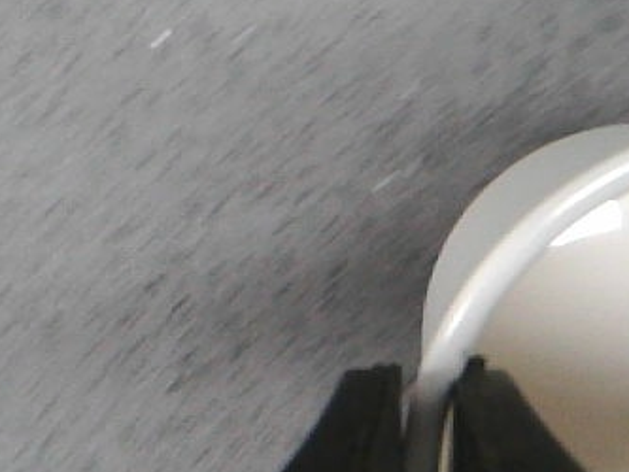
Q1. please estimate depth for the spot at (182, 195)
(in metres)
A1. around 0.28 metres

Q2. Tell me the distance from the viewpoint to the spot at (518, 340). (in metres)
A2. around 0.18 metres

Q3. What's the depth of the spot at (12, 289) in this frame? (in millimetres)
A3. around 286 millimetres

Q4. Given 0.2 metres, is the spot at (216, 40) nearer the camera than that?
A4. no

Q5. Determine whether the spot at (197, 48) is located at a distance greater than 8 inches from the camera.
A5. yes

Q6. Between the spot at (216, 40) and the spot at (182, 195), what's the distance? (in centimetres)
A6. around 5 centimetres

